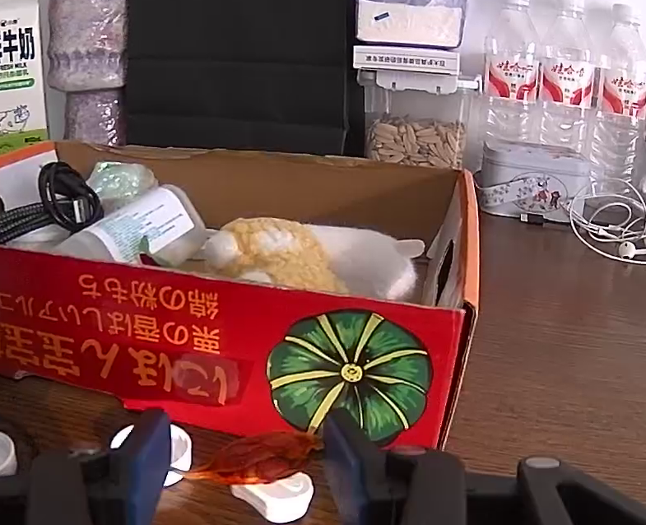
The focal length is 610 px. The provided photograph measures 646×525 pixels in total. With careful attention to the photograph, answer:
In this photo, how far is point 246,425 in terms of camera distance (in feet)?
0.769

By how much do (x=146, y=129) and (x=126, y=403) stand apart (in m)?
0.484

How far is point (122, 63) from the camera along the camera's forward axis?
0.655m

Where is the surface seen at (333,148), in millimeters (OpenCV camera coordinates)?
(12, -114, 611)

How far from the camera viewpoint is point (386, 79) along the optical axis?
0.557 metres

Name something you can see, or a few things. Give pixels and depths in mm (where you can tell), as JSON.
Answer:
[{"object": "white cap", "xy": [276, 500], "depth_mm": 188}, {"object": "amber wrapper", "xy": [259, 459]}]

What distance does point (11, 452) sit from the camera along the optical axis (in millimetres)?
200

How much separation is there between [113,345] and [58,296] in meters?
0.030

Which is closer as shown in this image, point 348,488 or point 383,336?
point 348,488

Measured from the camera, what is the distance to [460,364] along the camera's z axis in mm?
207

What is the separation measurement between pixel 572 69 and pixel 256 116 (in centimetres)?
34.0

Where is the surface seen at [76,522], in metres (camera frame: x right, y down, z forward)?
(-0.030, 0.033, 0.067)

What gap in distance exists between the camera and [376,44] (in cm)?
55.3

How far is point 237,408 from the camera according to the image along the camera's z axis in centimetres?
23.2

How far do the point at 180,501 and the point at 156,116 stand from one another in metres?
0.535

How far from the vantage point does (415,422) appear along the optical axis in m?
0.216

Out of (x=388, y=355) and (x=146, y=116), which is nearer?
(x=388, y=355)

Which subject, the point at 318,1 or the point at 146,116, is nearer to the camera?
the point at 318,1
